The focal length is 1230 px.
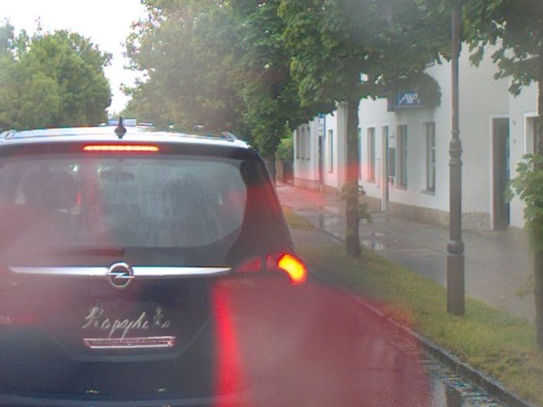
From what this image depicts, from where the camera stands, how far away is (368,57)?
685 inches

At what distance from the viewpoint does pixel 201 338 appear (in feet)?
16.4

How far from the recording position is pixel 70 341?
4.99 m

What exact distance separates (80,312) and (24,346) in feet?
0.87

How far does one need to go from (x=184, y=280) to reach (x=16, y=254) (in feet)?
2.25

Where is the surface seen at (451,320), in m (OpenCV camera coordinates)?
(1.55, 0.97, 10.88)

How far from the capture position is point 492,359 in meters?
8.93

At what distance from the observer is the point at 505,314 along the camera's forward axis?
37.9 feet

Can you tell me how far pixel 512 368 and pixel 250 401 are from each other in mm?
3862

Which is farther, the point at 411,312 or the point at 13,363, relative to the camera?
the point at 411,312

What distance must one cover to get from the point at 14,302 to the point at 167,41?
168 feet

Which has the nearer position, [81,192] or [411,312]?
[81,192]

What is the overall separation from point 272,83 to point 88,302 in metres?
25.7

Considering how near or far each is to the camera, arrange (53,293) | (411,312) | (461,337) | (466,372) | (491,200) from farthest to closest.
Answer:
(491,200)
(411,312)
(461,337)
(466,372)
(53,293)

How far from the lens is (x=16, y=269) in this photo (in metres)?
5.03

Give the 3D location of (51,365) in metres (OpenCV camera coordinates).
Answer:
(-0.89, 0.62, 4.93)

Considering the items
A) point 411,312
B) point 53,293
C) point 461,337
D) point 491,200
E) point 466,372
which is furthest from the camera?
point 491,200

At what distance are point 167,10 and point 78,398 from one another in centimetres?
5260

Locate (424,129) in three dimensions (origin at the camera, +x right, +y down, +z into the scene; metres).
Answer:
(3.71, -1.73, 30.41)

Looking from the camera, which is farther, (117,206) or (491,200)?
(491,200)

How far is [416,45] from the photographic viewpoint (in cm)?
1733

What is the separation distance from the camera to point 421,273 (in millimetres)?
16076

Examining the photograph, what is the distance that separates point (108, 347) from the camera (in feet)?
16.6
